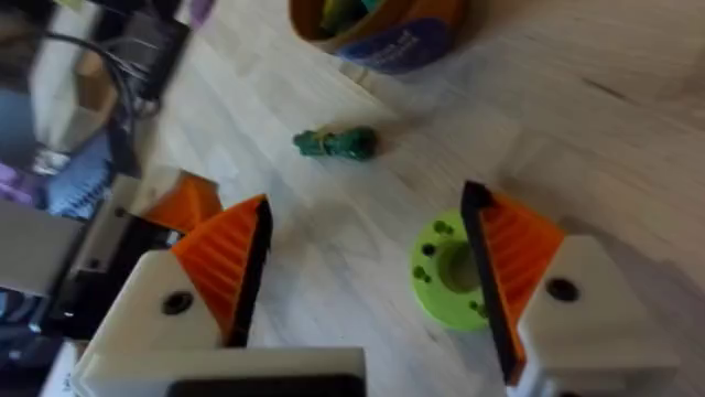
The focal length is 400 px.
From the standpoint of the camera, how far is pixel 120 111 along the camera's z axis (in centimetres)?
89.4

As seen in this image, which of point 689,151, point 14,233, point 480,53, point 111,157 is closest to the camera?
point 689,151

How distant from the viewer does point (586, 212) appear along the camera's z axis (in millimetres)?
275

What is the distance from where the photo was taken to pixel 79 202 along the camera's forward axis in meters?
0.818

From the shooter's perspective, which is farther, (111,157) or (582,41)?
(111,157)

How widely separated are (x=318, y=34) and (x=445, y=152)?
0.161 meters

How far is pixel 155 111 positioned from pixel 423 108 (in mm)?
610

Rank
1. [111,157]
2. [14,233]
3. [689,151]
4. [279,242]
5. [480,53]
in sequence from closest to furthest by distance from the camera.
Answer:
1. [689,151]
2. [14,233]
3. [480,53]
4. [279,242]
5. [111,157]

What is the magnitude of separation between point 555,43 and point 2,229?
1.421 ft

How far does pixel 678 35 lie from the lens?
267 mm

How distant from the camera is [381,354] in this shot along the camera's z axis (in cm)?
34.1

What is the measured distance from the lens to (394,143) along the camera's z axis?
0.394m

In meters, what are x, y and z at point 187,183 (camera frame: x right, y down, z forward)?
(-0.118, -0.006, 0.282)

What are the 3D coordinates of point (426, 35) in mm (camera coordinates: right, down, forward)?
(59, -132, 339)

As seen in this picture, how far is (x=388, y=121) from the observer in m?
0.407

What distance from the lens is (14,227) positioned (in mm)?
288

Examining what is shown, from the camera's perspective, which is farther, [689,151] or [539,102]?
[539,102]

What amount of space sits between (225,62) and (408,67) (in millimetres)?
405

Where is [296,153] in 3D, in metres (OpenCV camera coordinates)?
(-0.072, -0.047, 0.483)

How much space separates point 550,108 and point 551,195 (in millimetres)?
69

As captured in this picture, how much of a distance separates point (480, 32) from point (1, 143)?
283.0 centimetres

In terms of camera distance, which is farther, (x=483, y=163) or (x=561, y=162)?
(x=483, y=163)

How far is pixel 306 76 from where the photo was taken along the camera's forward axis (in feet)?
1.689
